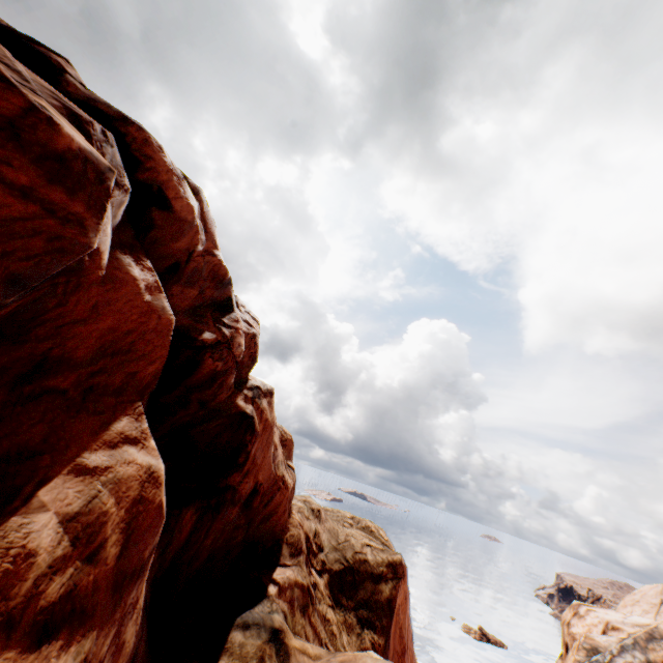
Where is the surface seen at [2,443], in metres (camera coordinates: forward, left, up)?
(3.85, 3.82, -1.31)

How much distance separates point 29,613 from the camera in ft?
10.5

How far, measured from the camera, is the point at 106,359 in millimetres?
5324

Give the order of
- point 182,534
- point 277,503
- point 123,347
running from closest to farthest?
point 123,347
point 182,534
point 277,503

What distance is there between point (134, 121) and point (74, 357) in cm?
455

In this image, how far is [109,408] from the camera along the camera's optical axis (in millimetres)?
5395

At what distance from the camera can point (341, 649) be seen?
1223cm

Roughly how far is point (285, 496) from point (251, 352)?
21.4ft

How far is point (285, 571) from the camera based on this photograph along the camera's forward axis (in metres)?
11.9

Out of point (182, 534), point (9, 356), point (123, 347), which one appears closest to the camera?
point (9, 356)

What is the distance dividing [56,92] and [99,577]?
5.96 metres

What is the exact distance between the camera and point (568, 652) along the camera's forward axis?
96.5 feet

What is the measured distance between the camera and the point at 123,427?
17.9 ft

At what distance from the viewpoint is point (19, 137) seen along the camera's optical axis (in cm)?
253

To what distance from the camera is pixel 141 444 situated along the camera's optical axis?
562 cm

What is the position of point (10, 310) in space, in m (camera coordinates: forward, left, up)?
(3.53, 3.41, 0.23)

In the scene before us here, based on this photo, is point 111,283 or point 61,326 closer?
point 61,326

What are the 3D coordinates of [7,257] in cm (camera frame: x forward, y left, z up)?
(290, 284, 65)

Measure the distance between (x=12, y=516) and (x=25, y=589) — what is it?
75cm

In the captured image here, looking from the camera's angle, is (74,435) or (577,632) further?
(577,632)

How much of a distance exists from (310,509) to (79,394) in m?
16.9

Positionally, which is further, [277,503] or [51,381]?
[277,503]

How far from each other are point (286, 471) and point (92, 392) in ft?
38.8
